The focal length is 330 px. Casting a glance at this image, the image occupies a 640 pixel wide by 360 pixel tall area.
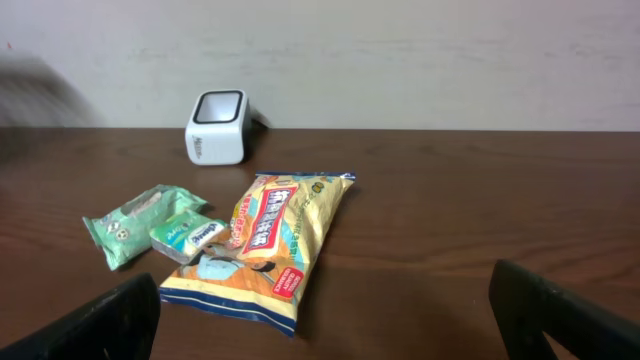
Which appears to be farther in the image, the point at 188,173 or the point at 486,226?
the point at 188,173

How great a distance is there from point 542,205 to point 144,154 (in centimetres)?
59.5

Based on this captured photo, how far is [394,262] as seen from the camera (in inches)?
12.46

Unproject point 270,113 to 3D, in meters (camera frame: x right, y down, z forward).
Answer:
(-0.086, -0.121, 0.602)

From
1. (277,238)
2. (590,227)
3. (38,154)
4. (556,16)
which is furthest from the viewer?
(38,154)

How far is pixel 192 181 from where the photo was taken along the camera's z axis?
18.65 inches

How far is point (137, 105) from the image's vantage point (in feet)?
2.08

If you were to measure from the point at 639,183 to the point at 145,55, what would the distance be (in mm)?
765

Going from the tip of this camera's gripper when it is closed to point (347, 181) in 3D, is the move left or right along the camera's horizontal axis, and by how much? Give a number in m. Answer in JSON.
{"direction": "right", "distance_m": 0.035}

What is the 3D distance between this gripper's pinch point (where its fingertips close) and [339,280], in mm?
218

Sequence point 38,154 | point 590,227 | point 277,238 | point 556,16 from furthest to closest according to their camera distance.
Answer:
point 38,154 > point 556,16 > point 590,227 > point 277,238

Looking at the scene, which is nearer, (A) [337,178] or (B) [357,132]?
(A) [337,178]

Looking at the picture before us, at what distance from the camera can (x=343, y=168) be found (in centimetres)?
47.8

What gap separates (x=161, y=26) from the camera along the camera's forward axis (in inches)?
21.30

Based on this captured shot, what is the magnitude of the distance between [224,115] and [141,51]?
22.5 centimetres

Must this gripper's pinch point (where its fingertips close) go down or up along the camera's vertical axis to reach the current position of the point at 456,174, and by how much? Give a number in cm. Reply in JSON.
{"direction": "up", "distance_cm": 4.1}

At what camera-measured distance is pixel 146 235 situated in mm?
338

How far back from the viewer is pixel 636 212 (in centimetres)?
36.0

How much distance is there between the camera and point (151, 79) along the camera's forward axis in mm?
596

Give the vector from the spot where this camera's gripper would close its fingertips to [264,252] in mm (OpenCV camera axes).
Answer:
(-46, 30, 190)

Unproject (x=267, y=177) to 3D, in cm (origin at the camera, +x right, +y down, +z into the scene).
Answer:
(-5.8, -0.1, 37.9)

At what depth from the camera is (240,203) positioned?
1.138ft

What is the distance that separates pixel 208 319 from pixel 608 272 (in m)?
0.36

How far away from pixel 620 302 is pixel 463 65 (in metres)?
0.37

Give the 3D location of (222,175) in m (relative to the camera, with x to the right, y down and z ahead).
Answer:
(-0.141, -0.005, 0.484)

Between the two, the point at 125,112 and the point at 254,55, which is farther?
the point at 125,112

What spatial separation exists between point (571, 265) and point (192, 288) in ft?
1.12
